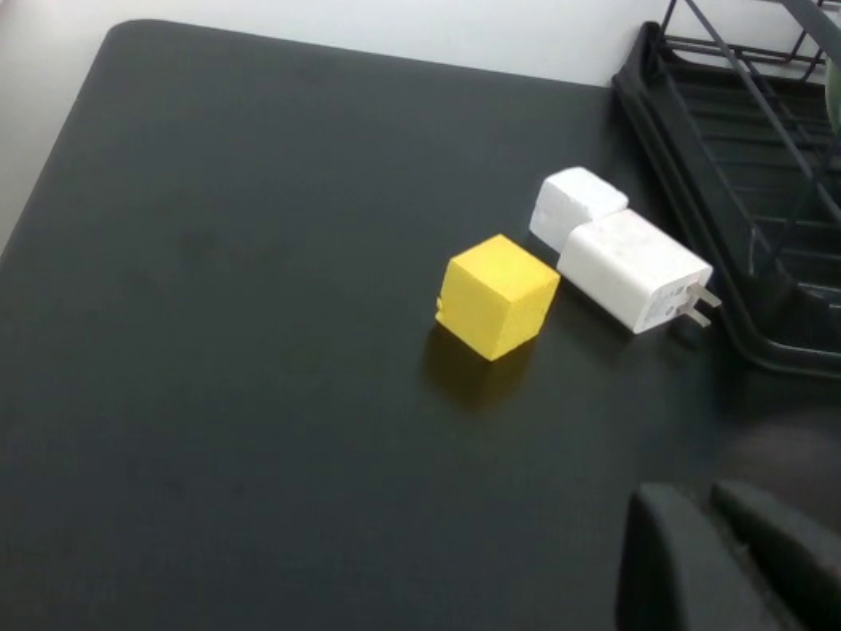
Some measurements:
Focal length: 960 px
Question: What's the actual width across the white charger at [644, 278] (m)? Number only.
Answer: 0.049

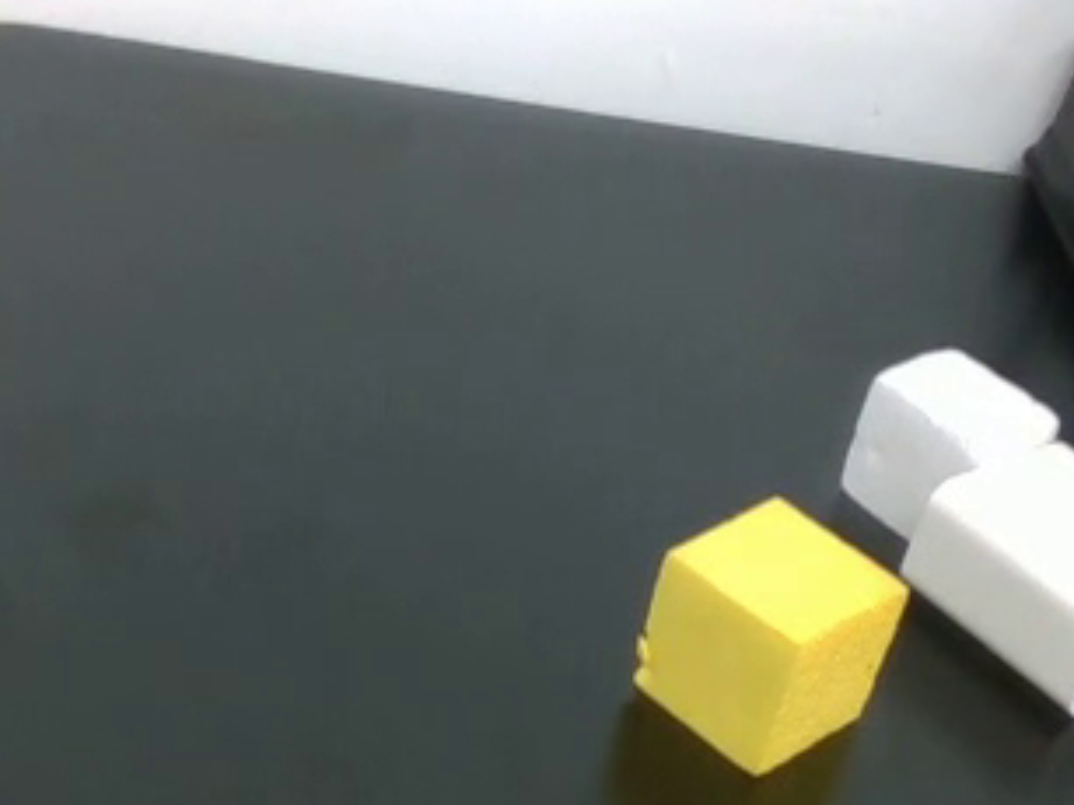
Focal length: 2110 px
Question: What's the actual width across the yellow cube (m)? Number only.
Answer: 0.053

